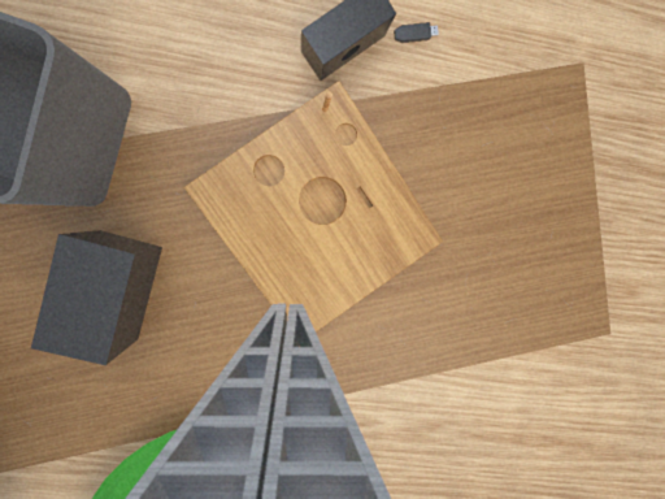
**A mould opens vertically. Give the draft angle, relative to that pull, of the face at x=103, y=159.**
Roughly 0 degrees.

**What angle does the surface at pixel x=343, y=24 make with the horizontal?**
Roughly 0 degrees.

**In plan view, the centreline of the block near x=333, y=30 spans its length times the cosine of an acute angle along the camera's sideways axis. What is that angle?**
Roughly 35 degrees.

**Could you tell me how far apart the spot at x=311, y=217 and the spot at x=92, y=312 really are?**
Roughly 18 centimeters.

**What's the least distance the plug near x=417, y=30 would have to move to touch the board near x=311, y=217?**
Roughly 6 centimeters.

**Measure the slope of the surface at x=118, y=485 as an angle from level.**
Roughly 15 degrees.

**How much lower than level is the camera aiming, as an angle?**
Roughly 82 degrees.

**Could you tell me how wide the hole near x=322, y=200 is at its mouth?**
Roughly 4 centimeters.

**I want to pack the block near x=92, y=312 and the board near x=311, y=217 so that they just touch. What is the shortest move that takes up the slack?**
Roughly 5 centimeters.

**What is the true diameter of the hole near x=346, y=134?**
Roughly 2 centimeters.

